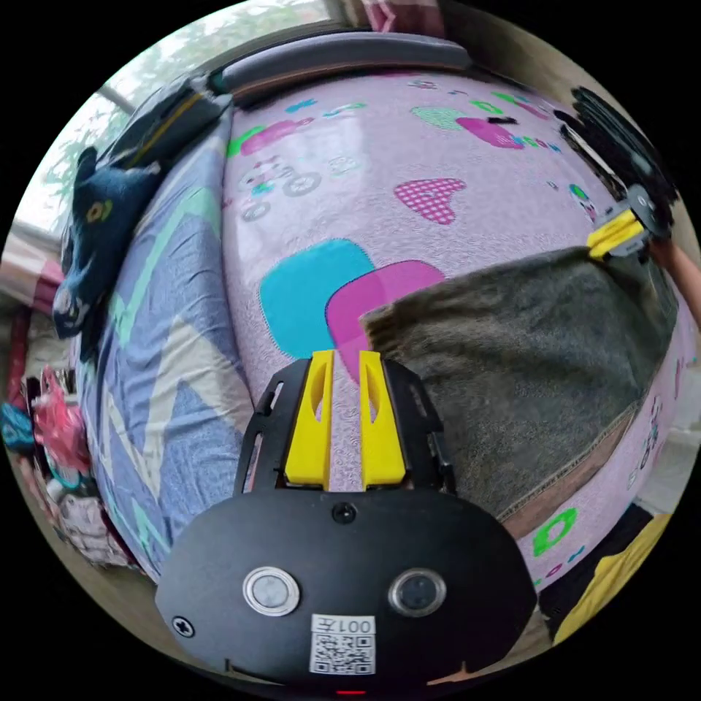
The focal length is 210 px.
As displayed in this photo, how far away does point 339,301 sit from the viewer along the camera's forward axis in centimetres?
22.9

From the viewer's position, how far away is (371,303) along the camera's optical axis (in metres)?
0.22

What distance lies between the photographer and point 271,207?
10.12 inches

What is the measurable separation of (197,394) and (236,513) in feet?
0.67

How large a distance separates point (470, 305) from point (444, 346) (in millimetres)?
54

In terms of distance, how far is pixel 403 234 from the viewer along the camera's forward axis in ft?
0.73

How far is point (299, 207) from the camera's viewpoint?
0.815 ft

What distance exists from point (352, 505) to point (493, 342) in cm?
21.2

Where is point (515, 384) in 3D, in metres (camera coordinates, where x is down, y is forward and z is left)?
(0.033, 0.188, -0.179)

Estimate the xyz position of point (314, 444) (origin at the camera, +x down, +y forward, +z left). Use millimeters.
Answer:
(33, 71, 15)

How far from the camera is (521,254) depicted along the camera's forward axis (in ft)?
0.65

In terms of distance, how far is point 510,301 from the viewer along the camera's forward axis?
7.53 inches

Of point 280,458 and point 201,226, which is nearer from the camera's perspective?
point 280,458

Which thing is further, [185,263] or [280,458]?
[185,263]

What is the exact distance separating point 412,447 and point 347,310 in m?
0.18

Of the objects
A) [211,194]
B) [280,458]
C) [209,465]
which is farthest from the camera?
[211,194]

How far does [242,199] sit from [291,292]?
234 mm

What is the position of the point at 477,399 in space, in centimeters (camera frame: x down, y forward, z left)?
(4.7, 19.4, -13.1)

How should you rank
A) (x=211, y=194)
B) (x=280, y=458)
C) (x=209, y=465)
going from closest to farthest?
(x=280, y=458) → (x=209, y=465) → (x=211, y=194)

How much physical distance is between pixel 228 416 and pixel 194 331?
0.354 ft

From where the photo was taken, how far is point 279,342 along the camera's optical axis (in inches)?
9.33

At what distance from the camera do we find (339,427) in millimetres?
220

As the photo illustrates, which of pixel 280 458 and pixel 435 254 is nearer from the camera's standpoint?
pixel 280 458
